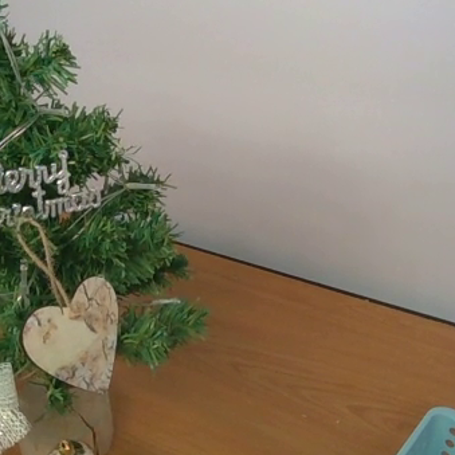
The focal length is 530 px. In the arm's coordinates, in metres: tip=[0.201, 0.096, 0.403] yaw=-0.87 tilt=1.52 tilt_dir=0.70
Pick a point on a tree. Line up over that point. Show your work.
Tree: pixel (14, 82)
Where the gripper would land: below the picture
Gap right in the picture ≈ -0.133 m
Gap up in the picture ≈ 0.270 m
Picture right, in the arm's axes = (cos(yaw), sin(yaw)) = (cos(-0.87), sin(-0.87)) = (0.645, -0.764)
Picture up, in the arm's axes = (-sin(yaw), cos(yaw)) = (0.764, 0.645)
Move = gap right · picture right + gap up · picture up = -0.133 · (0.645, -0.764) + 0.270 · (0.764, 0.645) = (0.120, 0.276) m
Target = tip + move = (0.201, 0.096) + (0.120, 0.276) = (0.321, 0.372) m
Length of the move = √(0.120² + 0.276²) = 0.301 m
Lined up before moving (within 0.02 m)? 0.301 ≥ 0.02, so no
